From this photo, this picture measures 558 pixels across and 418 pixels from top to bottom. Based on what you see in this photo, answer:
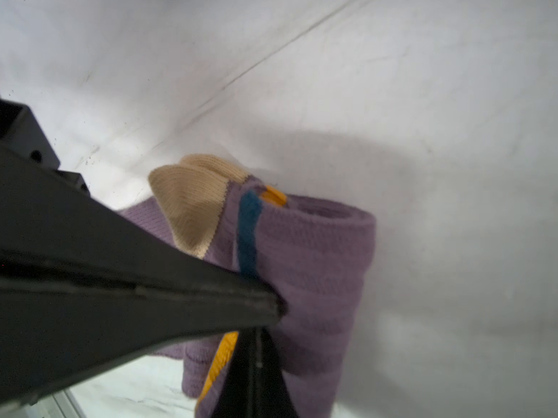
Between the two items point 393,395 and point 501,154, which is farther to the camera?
point 393,395

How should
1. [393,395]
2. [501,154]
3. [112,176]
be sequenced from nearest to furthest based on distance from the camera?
[501,154]
[393,395]
[112,176]

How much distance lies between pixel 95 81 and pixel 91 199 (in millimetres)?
163

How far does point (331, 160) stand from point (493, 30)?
0.05 metres

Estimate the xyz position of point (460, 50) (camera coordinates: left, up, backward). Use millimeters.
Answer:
(-50, 41, -72)

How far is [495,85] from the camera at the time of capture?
0.229 ft

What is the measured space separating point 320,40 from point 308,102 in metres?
0.02

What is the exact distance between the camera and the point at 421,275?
8.3 centimetres

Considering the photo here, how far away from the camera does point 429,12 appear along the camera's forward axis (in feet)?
0.24

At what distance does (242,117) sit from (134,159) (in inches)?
3.35

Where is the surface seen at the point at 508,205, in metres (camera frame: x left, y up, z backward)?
(-0.061, 0.001, -0.072)

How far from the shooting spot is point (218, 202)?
101 mm

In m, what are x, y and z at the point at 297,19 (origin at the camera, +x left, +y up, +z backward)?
(-0.007, 0.067, -0.090)

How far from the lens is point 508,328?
0.248ft

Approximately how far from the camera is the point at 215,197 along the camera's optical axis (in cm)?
10.1

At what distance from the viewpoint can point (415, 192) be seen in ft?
0.26

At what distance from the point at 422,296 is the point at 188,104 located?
0.410ft

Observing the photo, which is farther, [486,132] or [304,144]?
[304,144]

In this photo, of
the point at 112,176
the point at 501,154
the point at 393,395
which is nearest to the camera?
the point at 501,154

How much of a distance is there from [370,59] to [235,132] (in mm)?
58

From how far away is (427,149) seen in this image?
78 mm

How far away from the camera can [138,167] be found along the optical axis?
0.14m

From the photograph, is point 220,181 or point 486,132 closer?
point 486,132
